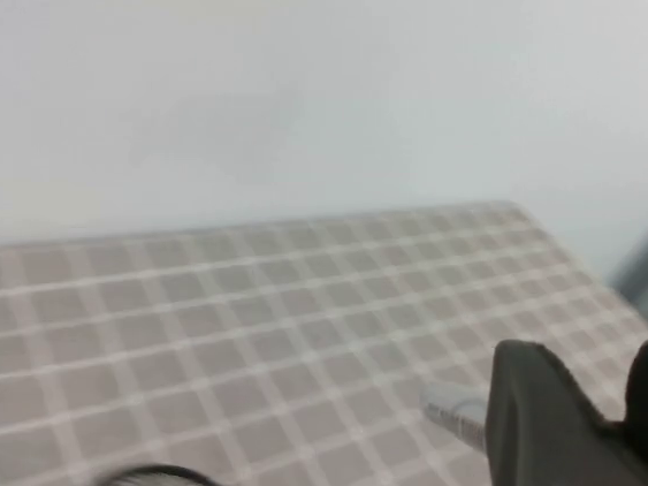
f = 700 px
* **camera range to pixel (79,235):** 57.4 cm
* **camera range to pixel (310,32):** 54.0 cm
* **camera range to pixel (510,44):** 67.2 cm
